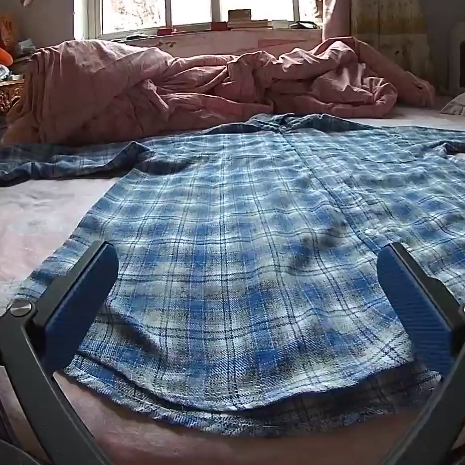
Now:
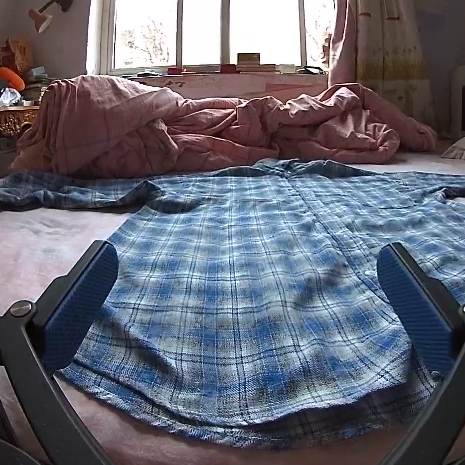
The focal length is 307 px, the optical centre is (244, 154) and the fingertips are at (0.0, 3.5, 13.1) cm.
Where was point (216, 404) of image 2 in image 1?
[203, 386]
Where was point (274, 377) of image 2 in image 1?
[266, 354]
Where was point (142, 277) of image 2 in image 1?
[127, 244]
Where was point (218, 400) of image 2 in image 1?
[205, 381]
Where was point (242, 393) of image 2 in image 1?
[232, 373]
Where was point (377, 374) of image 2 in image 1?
[380, 350]
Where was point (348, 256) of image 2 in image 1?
[346, 214]
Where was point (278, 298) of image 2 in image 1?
[271, 262]
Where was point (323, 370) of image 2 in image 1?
[320, 345]
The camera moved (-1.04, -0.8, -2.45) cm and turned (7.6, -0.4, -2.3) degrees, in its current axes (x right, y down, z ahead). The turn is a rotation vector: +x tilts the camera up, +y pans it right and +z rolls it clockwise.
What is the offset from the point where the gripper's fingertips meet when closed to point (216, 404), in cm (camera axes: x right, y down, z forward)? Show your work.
Same point in image 1: (203, 386)
Lens distortion: too large to triangulate
Depth by eye ≈ 14.0 cm
Right of the camera ≈ -1.7 cm
Down from the camera ≈ 15.3 cm
Offset = (right, down, depth) - fingertips = (-1.7, 15.3, 14.0) - (0.0, 3.5, 13.1) = (-1.7, 11.8, 0.9) cm
Is that point where the fingertips would close? no
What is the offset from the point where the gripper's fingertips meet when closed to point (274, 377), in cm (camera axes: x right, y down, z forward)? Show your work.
Same point in image 1: (266, 354)
Lens distortion: too large to triangulate
Depth by eye ≈ 15.6 cm
Right of the camera ≈ 1.9 cm
Down from the camera ≈ 14.2 cm
Offset = (right, down, depth) - fingertips = (1.9, 14.2, 15.6) - (0.0, 3.5, 13.1) = (1.9, 10.7, 2.5) cm
Is that point where the fingertips would close? no
